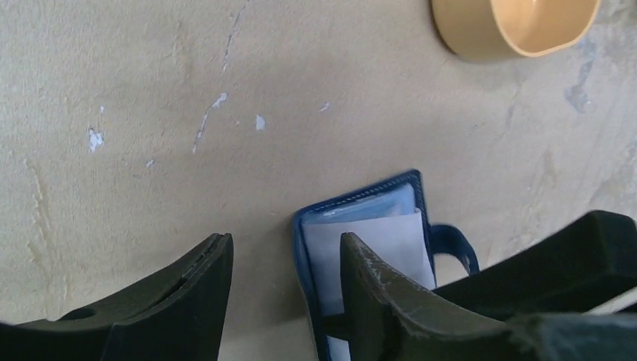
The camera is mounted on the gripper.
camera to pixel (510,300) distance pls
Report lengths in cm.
12.7
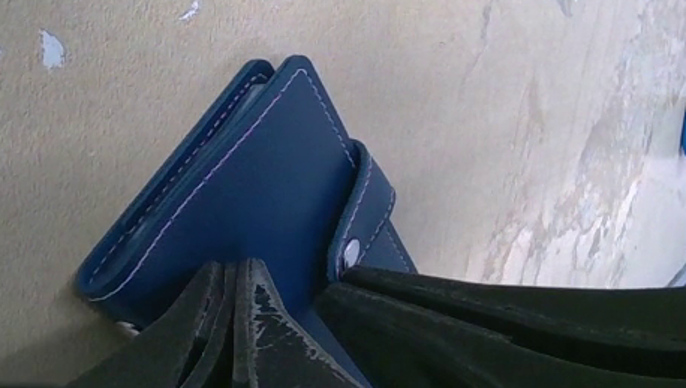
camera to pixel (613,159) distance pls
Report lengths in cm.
42.5
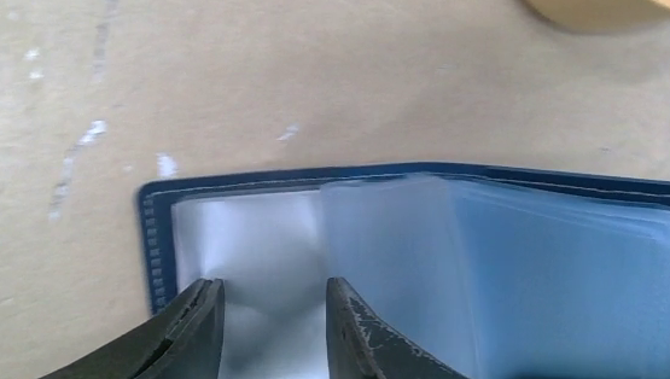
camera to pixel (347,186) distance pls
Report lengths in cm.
15.8
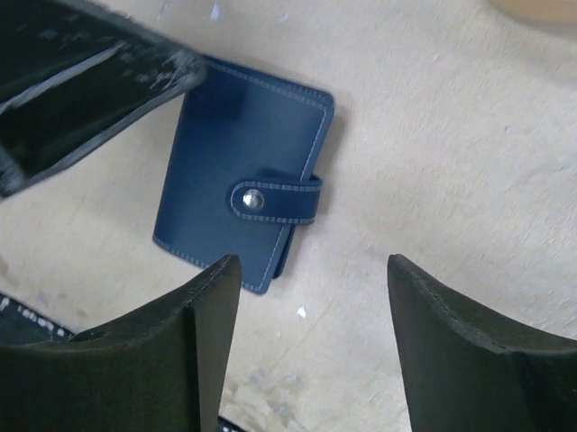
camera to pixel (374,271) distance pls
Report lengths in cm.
20.0
